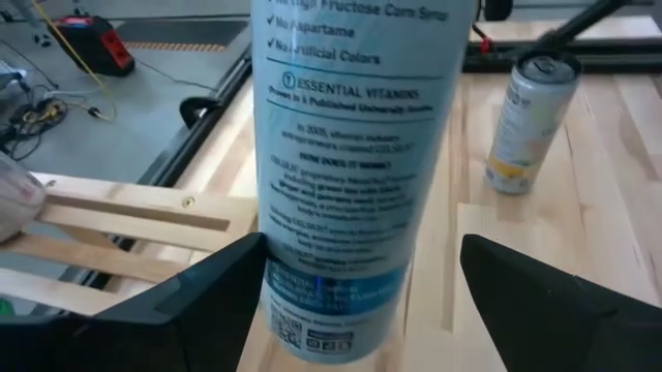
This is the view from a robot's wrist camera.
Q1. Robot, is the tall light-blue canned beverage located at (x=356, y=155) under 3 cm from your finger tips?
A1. no

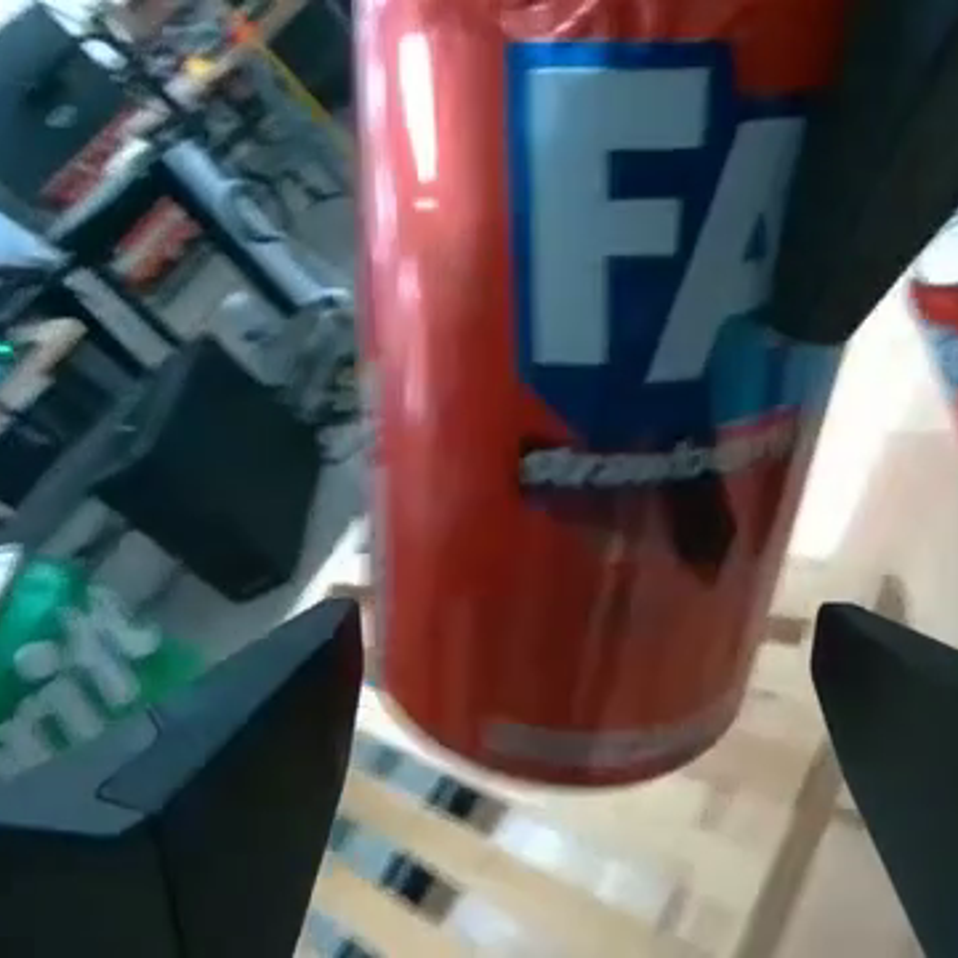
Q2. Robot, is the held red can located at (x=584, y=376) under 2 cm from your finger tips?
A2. no

